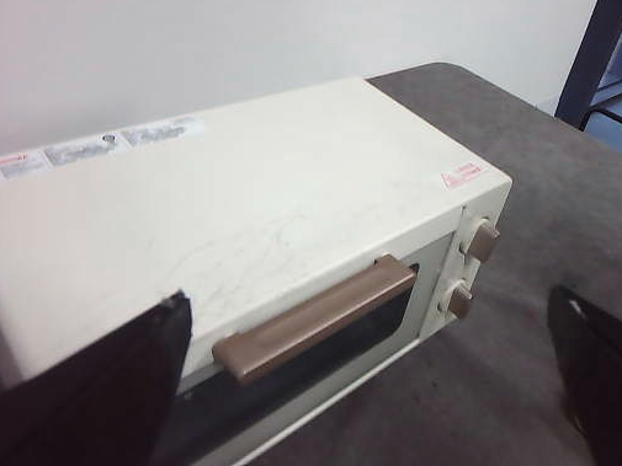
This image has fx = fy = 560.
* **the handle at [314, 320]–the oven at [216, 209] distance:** 0.105 m
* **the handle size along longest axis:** 0.136 m
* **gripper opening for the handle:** 0.025 m
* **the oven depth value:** 0.374 m
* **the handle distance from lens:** 0.325 m
